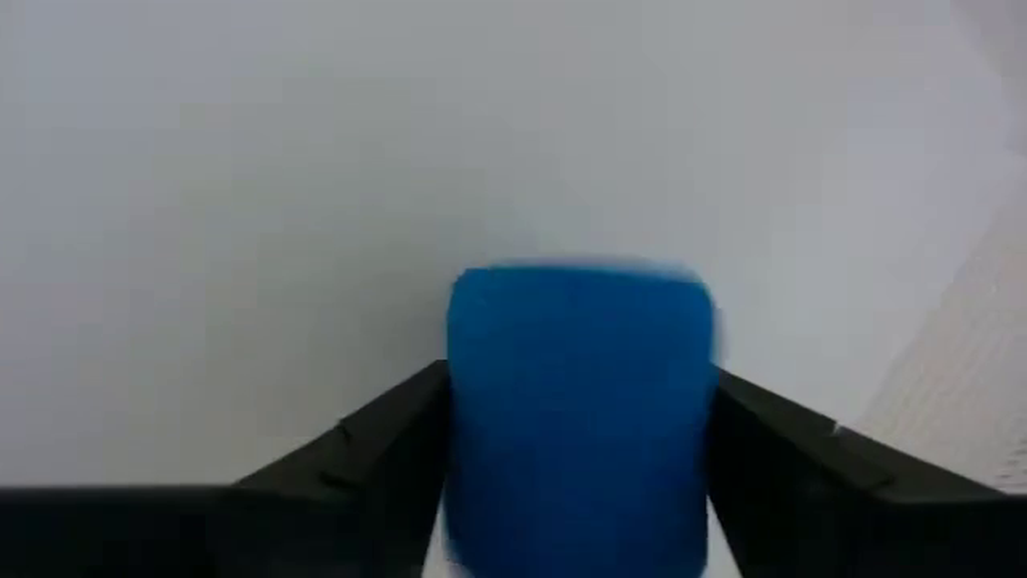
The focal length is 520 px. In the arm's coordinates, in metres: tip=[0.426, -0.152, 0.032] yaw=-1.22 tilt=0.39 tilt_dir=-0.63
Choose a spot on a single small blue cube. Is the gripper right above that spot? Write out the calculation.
Single small blue cube: pixel (580, 413)
Where the gripper would land: (566, 381)
Error right in the picture ≈ -0.009 m (measured in the arm's xy plane; from this camera angle, the point appears right of the landing spot)
Error up in the picture ≈ 0.003 m
Picture right, in the arm's axes = (cos(yaw), sin(yaw)) = (cos(-1.22), sin(-1.22)) = (0.344, -0.939)
Picture up, in the arm's axes = (-sin(yaw), cos(yaw)) = (0.939, 0.344)
Move = error right × picture right + error up × picture up = -0.009 × (0.344, -0.939) + 0.003 × (0.939, 0.344) = (0.000, 0.009) m
Target = tip + move = (0.426, -0.152) + (0.000, 0.009) = (0.426, -0.143) m
Length of the move = √(0.000² + 0.009²) = 0.009 m
Lined up (within 0.02 m)? 0.009 < 0.02, so yes
